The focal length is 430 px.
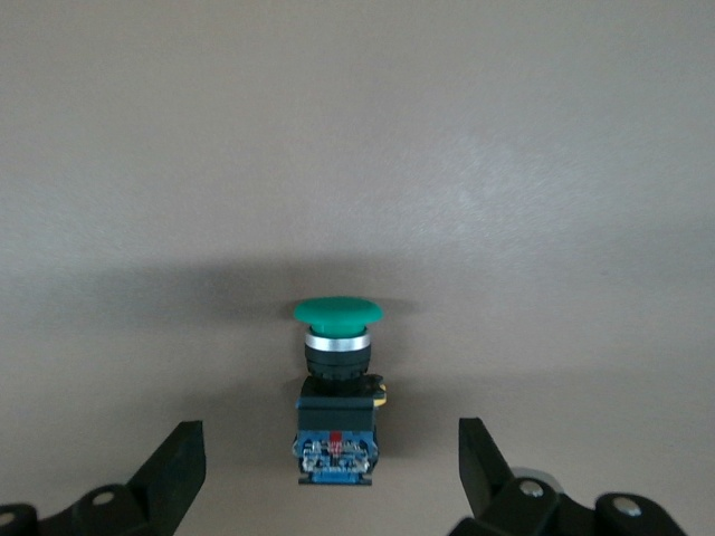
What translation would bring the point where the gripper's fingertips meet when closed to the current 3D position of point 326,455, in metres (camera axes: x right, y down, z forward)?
(-0.003, 0.018, 0.017)

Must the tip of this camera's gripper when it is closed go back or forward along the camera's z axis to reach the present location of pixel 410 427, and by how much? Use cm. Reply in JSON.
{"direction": "forward", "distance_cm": 4.1}

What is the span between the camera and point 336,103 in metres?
0.197

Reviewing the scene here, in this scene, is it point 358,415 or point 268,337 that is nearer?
point 358,415

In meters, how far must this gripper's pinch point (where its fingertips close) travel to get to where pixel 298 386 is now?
0.046

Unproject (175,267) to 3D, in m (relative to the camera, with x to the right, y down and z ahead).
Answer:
(-0.087, -0.001, 0.204)

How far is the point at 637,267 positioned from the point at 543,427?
8.6 centimetres

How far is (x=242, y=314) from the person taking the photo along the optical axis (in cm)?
20.4

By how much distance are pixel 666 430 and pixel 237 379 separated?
203mm

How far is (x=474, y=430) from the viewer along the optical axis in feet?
0.451

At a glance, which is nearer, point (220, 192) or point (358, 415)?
point (358, 415)

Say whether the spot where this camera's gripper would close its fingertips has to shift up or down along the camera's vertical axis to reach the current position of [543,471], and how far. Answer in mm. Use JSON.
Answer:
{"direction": "down", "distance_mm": 36}

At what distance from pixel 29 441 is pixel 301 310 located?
0.155 metres

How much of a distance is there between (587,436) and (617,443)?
1.5cm

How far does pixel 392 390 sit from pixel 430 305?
44mm

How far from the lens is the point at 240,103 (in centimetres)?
19.9

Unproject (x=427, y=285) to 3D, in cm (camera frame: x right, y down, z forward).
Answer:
(3.1, 0.7, 20.1)

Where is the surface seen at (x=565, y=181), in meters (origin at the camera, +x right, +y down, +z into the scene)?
(0.094, -0.040, 0.196)

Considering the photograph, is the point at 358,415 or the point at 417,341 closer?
the point at 358,415

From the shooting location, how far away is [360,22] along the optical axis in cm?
19.5

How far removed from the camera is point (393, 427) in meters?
0.205

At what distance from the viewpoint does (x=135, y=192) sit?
0.664ft

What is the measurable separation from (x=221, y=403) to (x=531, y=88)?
205mm

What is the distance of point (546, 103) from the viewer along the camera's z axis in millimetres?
194

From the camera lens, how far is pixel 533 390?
20.1 centimetres
